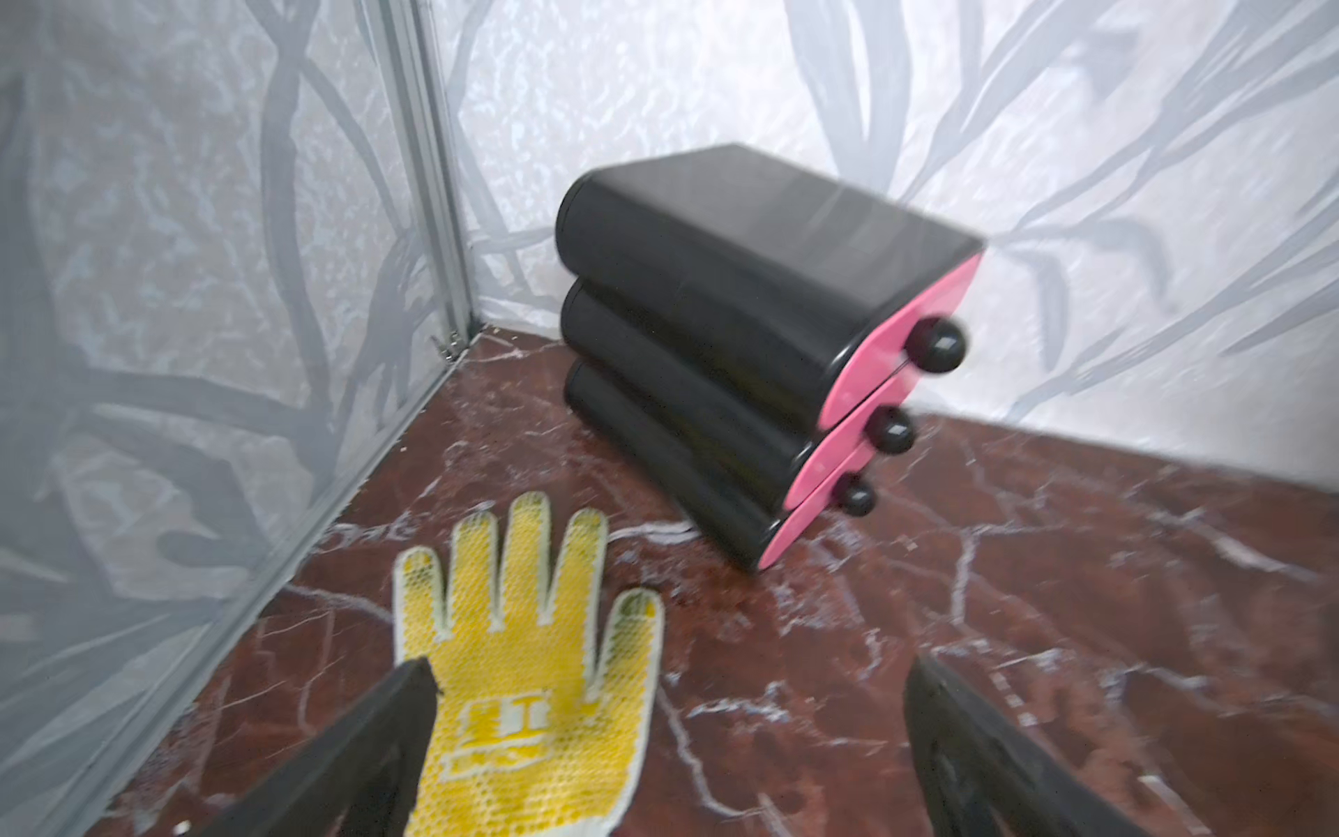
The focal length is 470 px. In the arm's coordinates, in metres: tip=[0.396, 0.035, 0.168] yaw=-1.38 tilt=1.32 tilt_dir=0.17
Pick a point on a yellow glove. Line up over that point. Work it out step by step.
Yellow glove: pixel (537, 748)
Spot straight below the gripper: below the image
Offset right in the image ≈ -0.049 m
Offset up in the image ≈ 0.034 m
Image right, in the arm's axes = (cos(yaw), sin(yaw)) = (cos(-1.38), sin(-1.38)) = (0.190, -0.982)
Image up, in the arm's axes = (-sin(yaw), cos(yaw)) = (0.982, 0.190)
Move = offset right × image right + offset up × image up = -0.049 × (0.190, -0.982) + 0.034 × (0.982, 0.190) = (0.024, 0.055) m
Target = tip + move = (0.396, 0.035) + (0.024, 0.055) = (0.420, 0.090) m
Length of the move = √(0.024² + 0.055²) = 0.060 m
Lined up to begin with (within 0.02 m)? 0.060 ≥ 0.02, so no
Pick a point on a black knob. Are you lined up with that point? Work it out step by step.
Black knob: pixel (936, 341)
Spot straight below the gripper: below the image
Offset right in the image ≈ 0.140 m
Offset up in the image ≈ 0.166 m
Image right, in the arm's axes = (cos(yaw), sin(yaw)) = (cos(-1.38), sin(-1.38)) = (0.190, -0.982)
Image up, in the arm's axes = (-sin(yaw), cos(yaw)) = (0.982, 0.190)
Move = offset right × image right + offset up × image up = 0.140 × (0.190, -0.982) + 0.166 × (0.982, 0.190) = (0.190, -0.106) m
Target = tip + move = (0.396, 0.035) + (0.190, -0.106) = (0.586, -0.071) m
Length of the move = √(0.190² + (-0.106)²) = 0.218 m
Lined up (within 0.02 m)? 0.218 ≥ 0.02, so no
